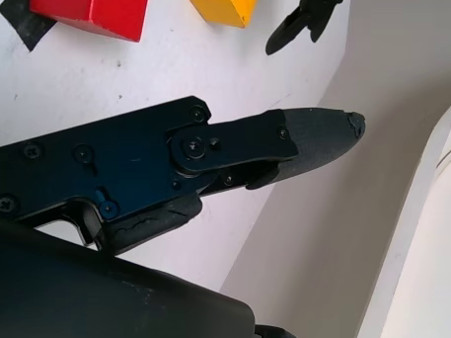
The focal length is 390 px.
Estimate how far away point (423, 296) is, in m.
0.731
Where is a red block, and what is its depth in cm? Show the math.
Location: (105, 3)
Edges: (31, 6), (145, 6)
Size in the image = 145 - 31 = 114 px
Real size ≈ 6.3 cm
Depth = focal length × real size / size in the image = 390 × 6.3 / 114 = 21.6 cm
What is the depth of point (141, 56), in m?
0.311
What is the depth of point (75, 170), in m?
0.078
